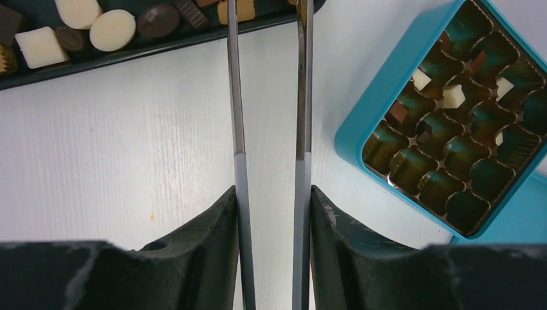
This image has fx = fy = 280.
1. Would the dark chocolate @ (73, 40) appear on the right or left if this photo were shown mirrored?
Right.
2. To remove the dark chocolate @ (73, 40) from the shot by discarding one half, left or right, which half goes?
Left.
